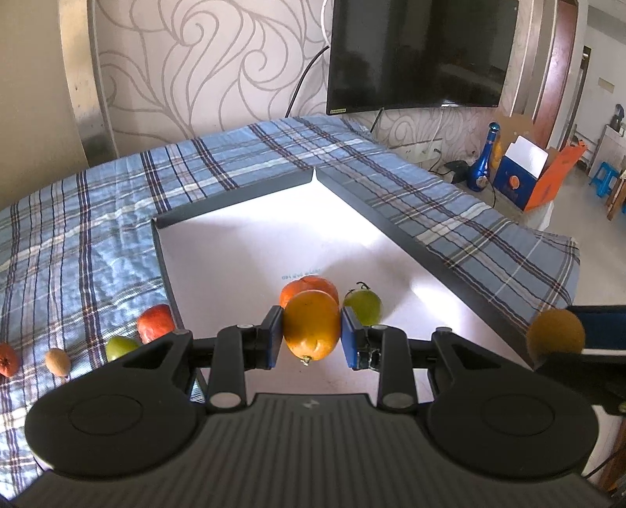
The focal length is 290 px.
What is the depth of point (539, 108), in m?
1.41
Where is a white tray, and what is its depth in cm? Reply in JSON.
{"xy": [234, 250], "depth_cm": 25.7}
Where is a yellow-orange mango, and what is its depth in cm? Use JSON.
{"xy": [312, 326], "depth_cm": 13.7}
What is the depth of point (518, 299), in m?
0.22
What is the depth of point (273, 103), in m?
0.60
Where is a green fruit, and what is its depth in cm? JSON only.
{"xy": [362, 305], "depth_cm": 18.6}
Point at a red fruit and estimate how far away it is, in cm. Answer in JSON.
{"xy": [155, 322], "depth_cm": 17.2}
